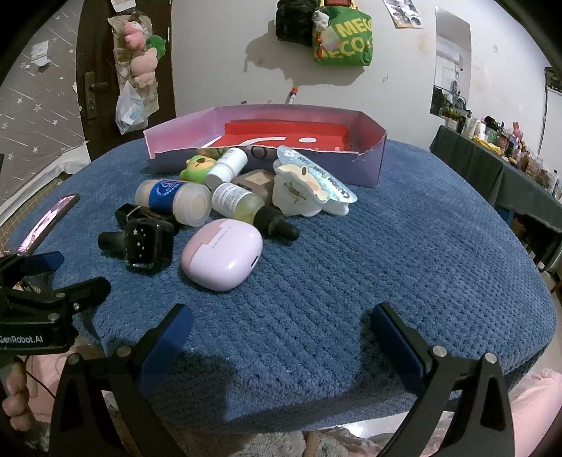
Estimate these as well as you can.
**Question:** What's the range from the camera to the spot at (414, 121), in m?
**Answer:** Somewhere near 1.019 m.

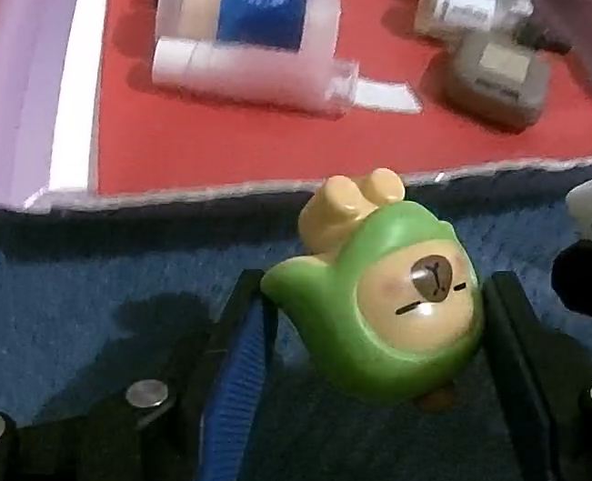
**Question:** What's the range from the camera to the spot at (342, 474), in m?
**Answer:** Somewhere near 0.153 m.

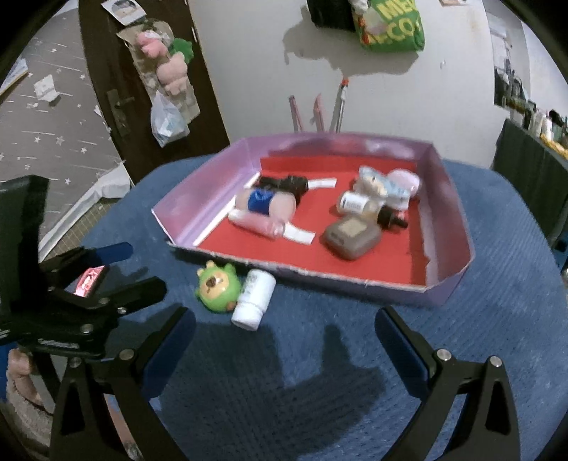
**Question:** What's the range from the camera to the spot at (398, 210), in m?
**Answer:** Somewhere near 0.233 m.

